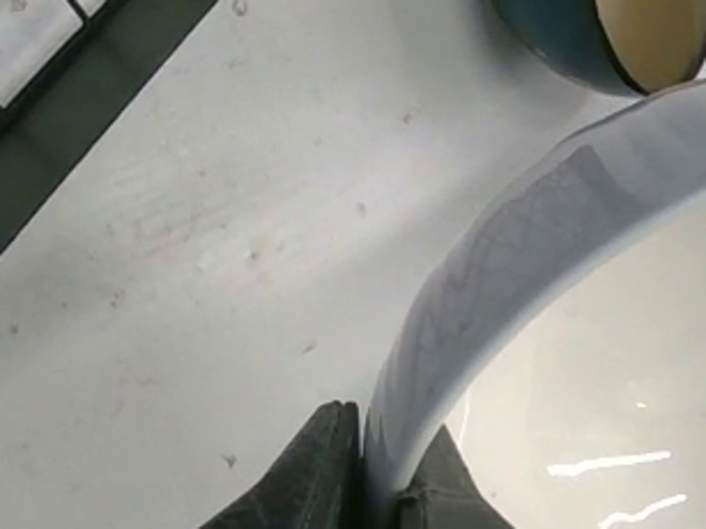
From the lens, the spot at pixel (612, 219) is about 9.8 cm away.
As for the spot at pixel (123, 511) and the spot at pixel (610, 5), the farther away is the spot at pixel (610, 5).
The spot at pixel (58, 267) lies at roughly 29.0 cm from the camera.
The vector from the spot at pixel (93, 279) to the spot at pixel (612, 219) has a length of 22.4 cm.
The range from the camera to the spot at pixel (594, 500) is 17.5 cm.
The spot at pixel (688, 210) appears at a camera distance of 9.4 cm.
